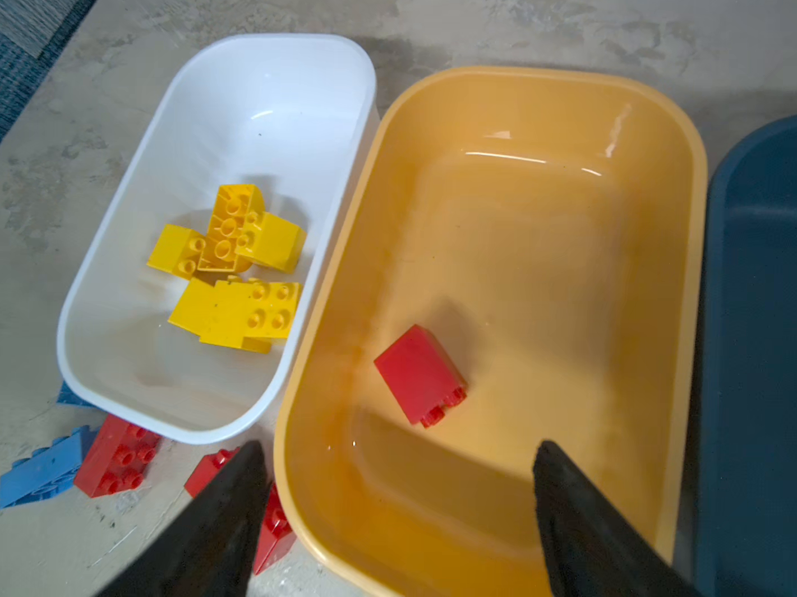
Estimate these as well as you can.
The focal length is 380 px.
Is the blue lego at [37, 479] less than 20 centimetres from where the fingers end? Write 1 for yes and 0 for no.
0
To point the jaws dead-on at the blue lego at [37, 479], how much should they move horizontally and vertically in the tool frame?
23.3 centimetres left / 13.8 centimetres down
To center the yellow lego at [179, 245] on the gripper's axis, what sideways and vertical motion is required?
15.9 centimetres left / 2.5 centimetres down
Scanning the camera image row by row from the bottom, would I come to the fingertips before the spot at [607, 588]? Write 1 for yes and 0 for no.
0
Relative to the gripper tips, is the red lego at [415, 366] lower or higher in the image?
higher
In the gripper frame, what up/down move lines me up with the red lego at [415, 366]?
5.3 centimetres down
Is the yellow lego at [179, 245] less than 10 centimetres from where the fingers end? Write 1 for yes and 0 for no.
0
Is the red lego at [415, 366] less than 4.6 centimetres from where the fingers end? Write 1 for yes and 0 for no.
0
